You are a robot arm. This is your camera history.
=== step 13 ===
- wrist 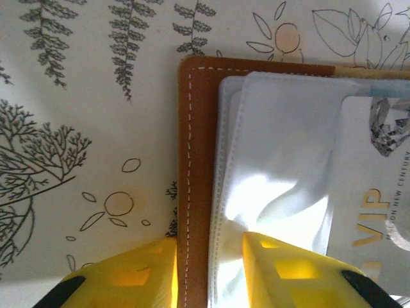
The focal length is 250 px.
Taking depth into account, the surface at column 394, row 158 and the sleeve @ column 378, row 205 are 0.8 inches apart.
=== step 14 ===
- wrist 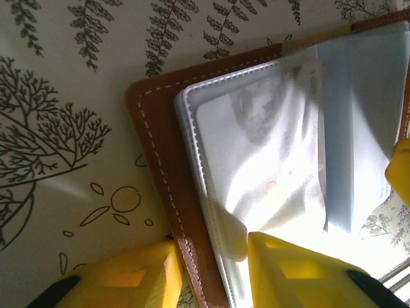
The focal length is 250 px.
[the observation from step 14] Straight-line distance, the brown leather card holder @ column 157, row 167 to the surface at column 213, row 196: 0.9 inches.
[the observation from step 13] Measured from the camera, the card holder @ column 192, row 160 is 3.4 inches away.
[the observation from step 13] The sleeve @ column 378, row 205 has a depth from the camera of 4.1 inches.
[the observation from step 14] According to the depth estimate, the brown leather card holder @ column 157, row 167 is 3.1 inches from the camera.
